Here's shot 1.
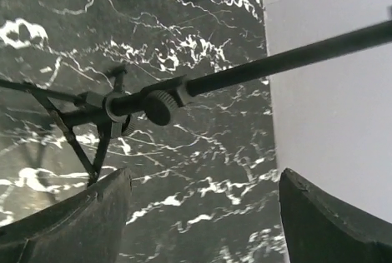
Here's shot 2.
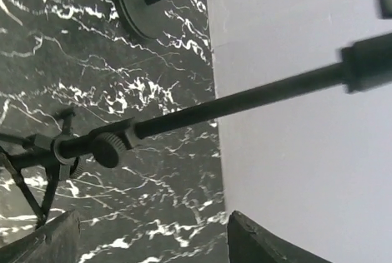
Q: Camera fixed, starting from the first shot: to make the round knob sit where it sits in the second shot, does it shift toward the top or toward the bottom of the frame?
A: toward the bottom
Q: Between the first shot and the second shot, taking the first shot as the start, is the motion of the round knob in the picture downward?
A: yes
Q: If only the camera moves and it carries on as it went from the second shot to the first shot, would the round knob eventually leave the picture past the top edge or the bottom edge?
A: the top edge
